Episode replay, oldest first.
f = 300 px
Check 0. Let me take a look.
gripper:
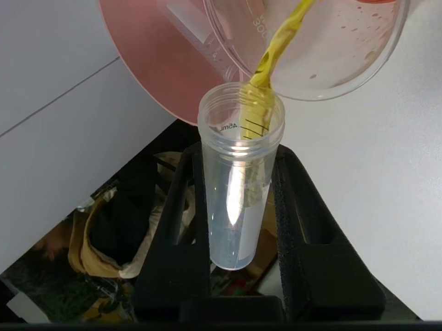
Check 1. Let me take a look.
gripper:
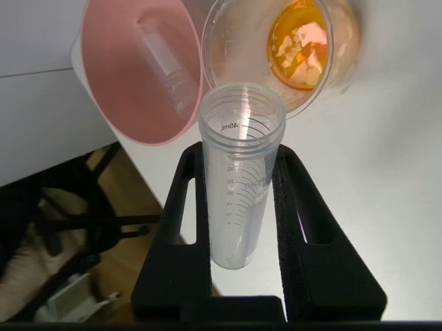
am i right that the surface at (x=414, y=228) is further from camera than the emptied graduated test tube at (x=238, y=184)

yes

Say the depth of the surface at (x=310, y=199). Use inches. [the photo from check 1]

3.8 inches

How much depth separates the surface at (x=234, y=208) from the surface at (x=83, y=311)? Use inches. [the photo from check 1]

79.8 inches

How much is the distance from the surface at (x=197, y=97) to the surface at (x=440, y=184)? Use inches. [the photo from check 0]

8.6 inches

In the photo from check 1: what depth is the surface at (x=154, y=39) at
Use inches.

11.1 inches

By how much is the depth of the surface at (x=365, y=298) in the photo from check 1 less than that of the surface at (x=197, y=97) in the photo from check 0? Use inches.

8.5 inches

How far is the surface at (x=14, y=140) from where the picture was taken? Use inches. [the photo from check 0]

14.3 inches

